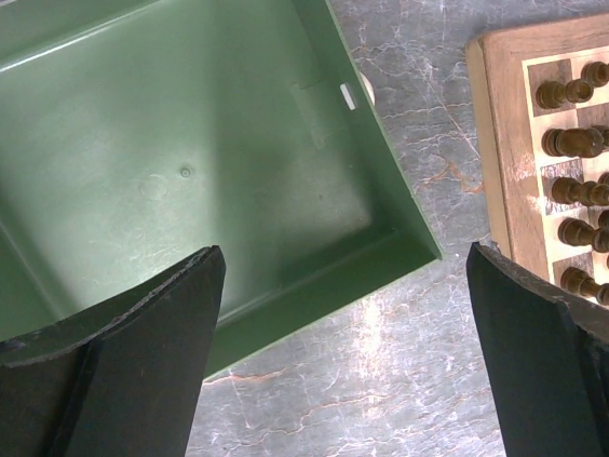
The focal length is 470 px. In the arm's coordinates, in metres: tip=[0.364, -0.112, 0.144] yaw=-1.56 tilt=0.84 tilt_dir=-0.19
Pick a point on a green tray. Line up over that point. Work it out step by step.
Green tray: pixel (156, 155)
Spot straight below the gripper: (296, 216)
Offset right in the image ~ -0.077 m
Offset up in the image ~ 0.036 m
Image right, in the arm's axes = (cos(yaw), sin(yaw)) = (cos(-1.56), sin(-1.56)) = (0.011, -1.000)
Image up, in the arm's axes = (-sin(yaw), cos(yaw)) = (1.000, 0.011)
Move = offset right * image right + offset up * image up = -0.077 * (0.011, -1.000) + 0.036 * (1.000, 0.011) = (0.035, 0.077) m
Goal = tip + move = (0.364, -0.112) + (0.035, 0.077) = (0.399, -0.035) m
Length of the move = sqrt(0.035**2 + 0.077**2) = 0.085 m
Lined up before moving (within 0.02 m)? 0.085 >= 0.02, so no
